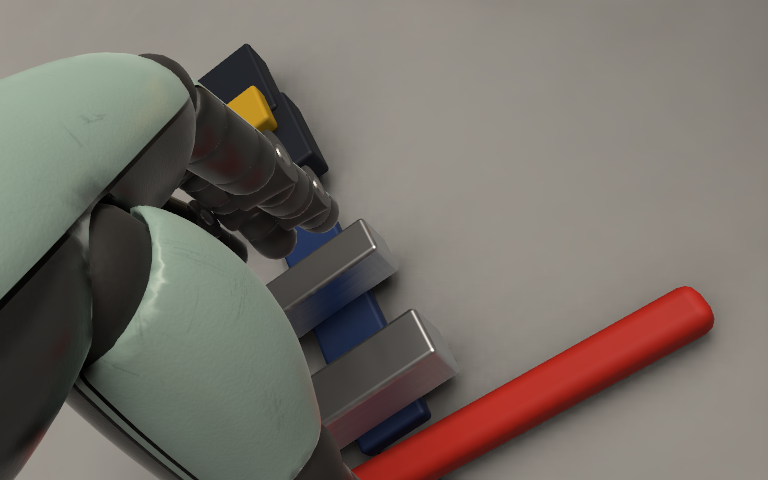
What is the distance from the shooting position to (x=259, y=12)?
1.382 ft

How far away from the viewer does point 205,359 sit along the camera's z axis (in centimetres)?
8.9

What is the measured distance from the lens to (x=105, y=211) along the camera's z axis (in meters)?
0.088

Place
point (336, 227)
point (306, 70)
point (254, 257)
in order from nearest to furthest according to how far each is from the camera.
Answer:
point (336, 227)
point (254, 257)
point (306, 70)

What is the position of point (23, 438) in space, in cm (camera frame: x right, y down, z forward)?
(-3.5, 2.0, 6.8)

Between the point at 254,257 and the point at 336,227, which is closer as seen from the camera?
the point at 336,227

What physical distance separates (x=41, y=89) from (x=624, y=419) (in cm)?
18.6

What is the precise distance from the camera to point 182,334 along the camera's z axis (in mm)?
87

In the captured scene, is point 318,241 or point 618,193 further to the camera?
point 318,241

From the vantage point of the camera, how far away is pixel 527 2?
31.8 centimetres

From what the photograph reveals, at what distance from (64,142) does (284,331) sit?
1.53 inches

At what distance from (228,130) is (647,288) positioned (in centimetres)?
15.0

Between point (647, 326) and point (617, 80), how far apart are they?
11.1 cm

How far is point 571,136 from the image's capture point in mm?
272

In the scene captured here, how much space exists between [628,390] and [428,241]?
3.87 inches

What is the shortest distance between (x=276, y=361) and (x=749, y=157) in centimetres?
20.0

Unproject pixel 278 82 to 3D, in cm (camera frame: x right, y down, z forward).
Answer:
(-5.8, -8.6, 37.9)

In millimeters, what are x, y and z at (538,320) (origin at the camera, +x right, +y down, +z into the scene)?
(54, 28, 242)

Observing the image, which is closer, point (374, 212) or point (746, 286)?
point (746, 286)

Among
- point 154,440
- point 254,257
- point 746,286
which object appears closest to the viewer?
point 154,440

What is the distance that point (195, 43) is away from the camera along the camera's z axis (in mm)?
439

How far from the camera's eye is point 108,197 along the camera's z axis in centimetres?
9.2

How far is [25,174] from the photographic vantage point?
77mm
